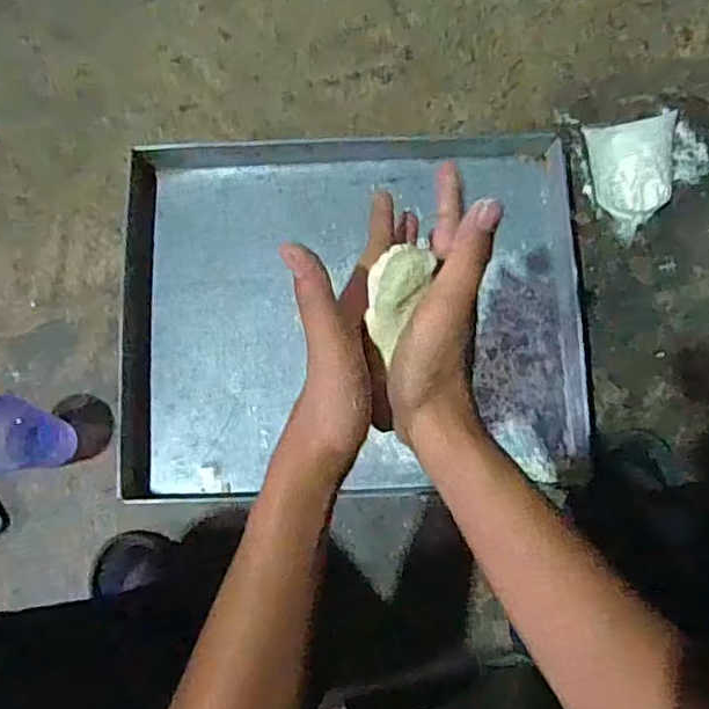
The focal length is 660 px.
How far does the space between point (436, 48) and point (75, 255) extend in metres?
0.536

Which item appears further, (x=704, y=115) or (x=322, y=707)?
(x=704, y=115)

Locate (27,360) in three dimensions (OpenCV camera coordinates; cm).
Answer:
(-38.8, 0.8, 78.4)

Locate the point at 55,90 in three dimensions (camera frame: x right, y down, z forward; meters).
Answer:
(-0.387, -0.341, 0.863)

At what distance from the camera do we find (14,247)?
82.0 centimetres

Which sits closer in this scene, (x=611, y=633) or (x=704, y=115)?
(x=611, y=633)

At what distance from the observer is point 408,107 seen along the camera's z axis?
85.9cm

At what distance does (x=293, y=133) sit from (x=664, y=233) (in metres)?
0.481

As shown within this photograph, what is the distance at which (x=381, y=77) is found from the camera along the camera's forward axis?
2.847 feet

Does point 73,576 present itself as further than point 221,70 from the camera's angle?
No

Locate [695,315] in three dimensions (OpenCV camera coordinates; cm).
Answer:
(41.1, -4.7, 78.6)

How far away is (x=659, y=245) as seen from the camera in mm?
806

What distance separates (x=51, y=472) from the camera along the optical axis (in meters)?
0.759

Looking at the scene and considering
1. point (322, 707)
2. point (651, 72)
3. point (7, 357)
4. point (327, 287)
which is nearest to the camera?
point (327, 287)

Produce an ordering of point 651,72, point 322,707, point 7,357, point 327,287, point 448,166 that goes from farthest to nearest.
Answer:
point 651,72, point 7,357, point 322,707, point 448,166, point 327,287

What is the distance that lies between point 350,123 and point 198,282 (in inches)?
11.26

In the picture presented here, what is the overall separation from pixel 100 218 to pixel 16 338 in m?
0.177

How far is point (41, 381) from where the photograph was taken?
77.4 cm

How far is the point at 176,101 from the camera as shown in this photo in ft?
2.825

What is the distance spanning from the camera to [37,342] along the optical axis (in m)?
0.790

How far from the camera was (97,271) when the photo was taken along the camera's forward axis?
808mm

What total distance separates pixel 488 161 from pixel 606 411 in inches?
13.32

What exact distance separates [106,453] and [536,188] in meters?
0.605
